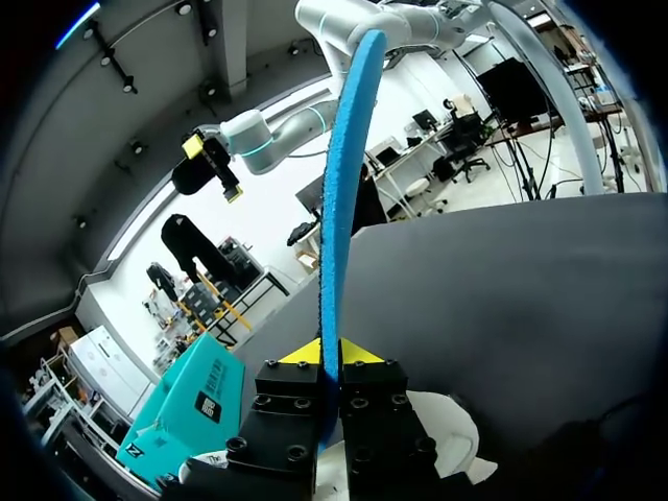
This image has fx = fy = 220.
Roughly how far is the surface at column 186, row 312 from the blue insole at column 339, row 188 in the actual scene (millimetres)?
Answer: ~2956 millimetres
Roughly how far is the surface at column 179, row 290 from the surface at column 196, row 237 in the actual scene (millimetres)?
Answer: ~1200 millimetres
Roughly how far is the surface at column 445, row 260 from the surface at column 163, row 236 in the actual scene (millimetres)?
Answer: ~2240 millimetres
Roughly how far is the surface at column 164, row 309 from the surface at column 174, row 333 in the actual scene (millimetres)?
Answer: ~403 millimetres
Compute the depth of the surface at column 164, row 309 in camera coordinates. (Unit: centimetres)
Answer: ~260.1 centimetres
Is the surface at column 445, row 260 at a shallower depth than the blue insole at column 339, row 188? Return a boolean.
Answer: False
